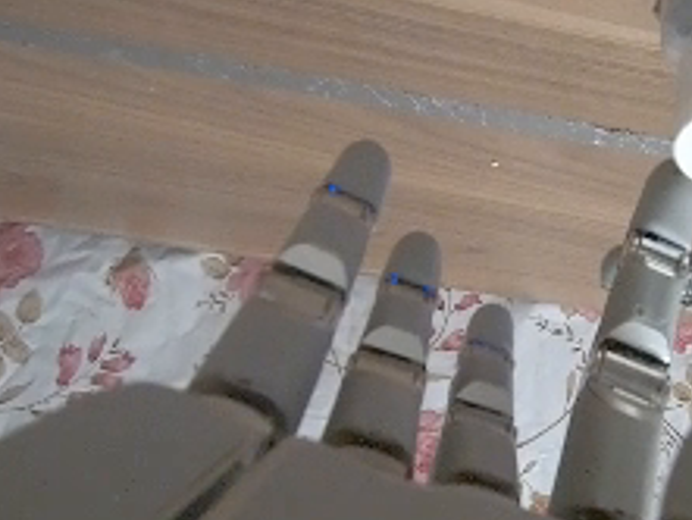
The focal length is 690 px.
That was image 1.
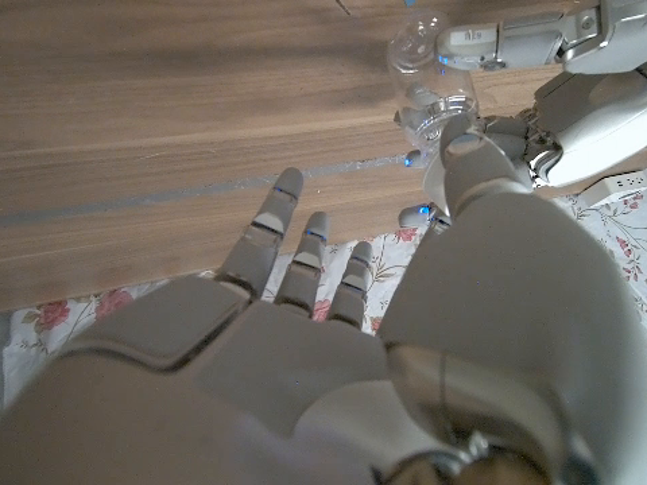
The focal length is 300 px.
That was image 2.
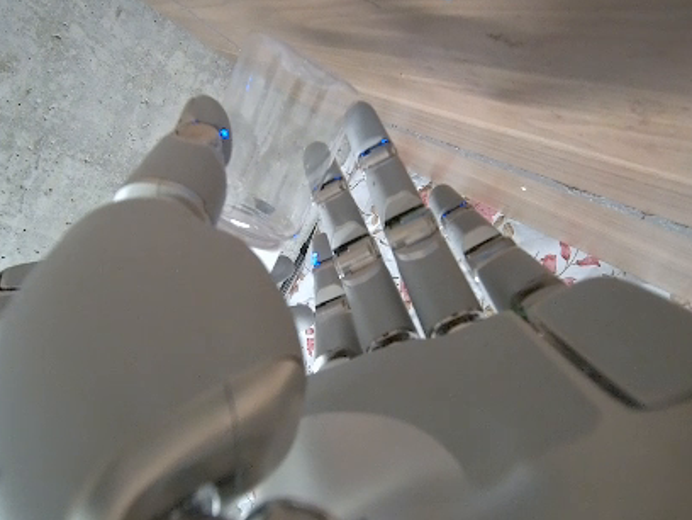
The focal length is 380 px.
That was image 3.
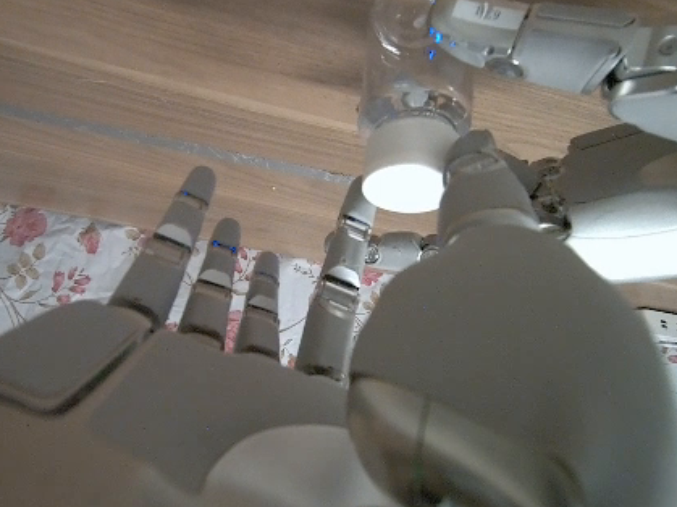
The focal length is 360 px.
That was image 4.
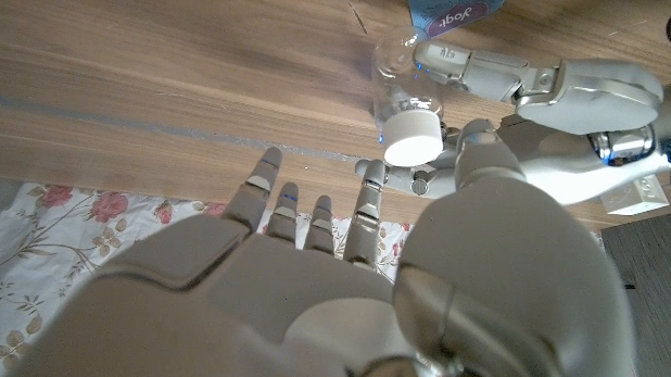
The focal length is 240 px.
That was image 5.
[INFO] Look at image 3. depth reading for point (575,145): 8.1 inches.
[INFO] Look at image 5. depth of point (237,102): 11.4 inches.
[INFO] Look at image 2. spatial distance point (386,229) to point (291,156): 13.2 inches.
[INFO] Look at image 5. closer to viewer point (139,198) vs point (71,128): Point (71,128).
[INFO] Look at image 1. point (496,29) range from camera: 12.9 inches.
